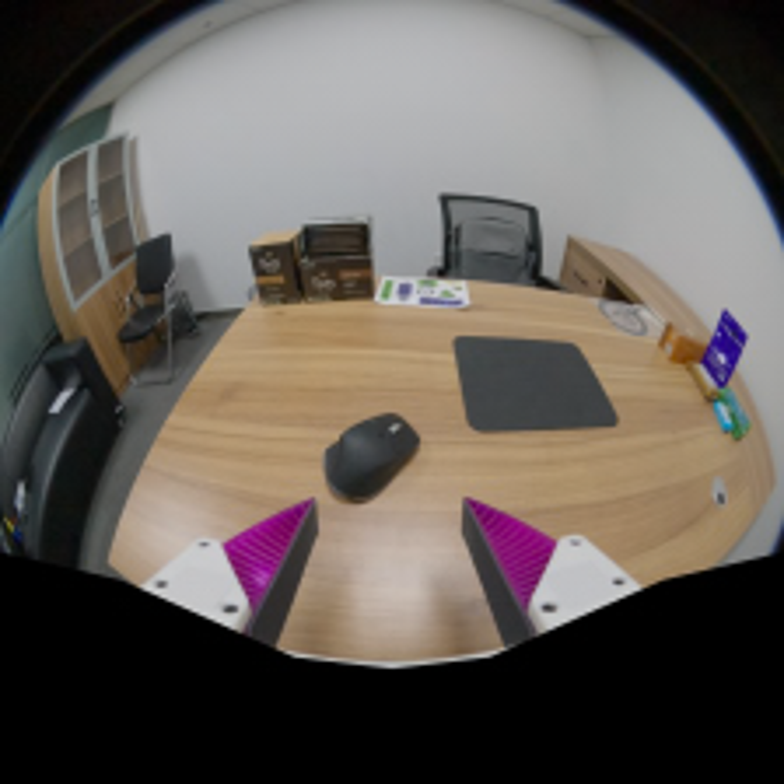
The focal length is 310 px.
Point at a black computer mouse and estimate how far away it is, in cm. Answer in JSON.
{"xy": [369, 456], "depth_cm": 30.7}
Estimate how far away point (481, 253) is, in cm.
97.4
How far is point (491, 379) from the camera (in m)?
0.442
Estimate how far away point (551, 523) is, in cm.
28.2
